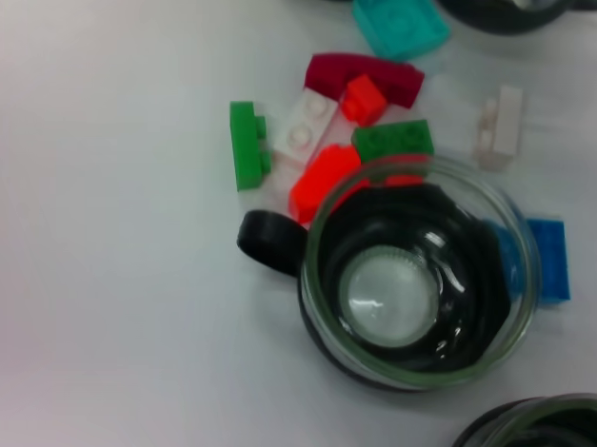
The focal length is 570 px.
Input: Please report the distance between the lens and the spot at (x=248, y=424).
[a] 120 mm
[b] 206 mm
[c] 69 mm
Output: [b] 206 mm
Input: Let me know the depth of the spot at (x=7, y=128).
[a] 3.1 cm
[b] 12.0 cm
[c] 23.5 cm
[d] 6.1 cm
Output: [c] 23.5 cm
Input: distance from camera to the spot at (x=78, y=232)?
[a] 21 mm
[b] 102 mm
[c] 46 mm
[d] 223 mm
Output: [d] 223 mm
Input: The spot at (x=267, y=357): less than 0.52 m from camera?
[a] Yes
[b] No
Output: [a] Yes
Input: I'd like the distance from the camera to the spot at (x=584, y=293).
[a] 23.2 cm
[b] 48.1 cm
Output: [a] 23.2 cm
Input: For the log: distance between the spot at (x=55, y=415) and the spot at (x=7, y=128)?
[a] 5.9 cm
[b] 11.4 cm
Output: [b] 11.4 cm
